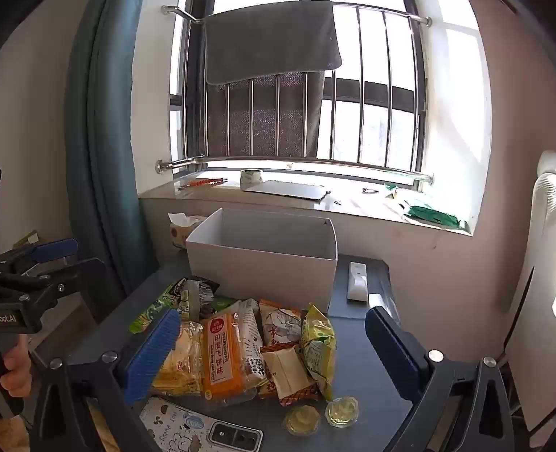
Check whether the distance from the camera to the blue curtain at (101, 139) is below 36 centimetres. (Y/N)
N
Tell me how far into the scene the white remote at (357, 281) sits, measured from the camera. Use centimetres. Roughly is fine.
45 centimetres
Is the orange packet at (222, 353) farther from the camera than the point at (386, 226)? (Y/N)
N
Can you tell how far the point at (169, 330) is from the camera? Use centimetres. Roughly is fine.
9 centimetres
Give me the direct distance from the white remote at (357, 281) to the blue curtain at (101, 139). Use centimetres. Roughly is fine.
85 centimetres
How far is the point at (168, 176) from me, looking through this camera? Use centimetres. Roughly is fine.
99 centimetres
